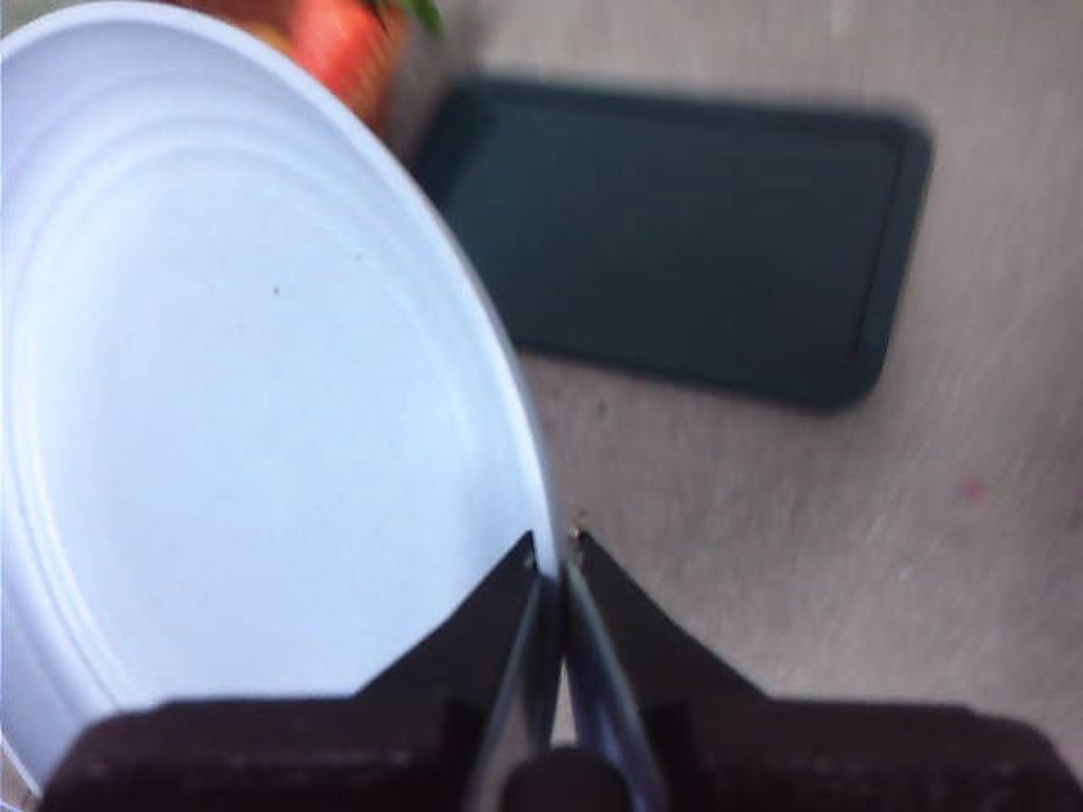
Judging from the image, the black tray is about 267 millimeters long.
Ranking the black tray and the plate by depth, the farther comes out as the black tray.
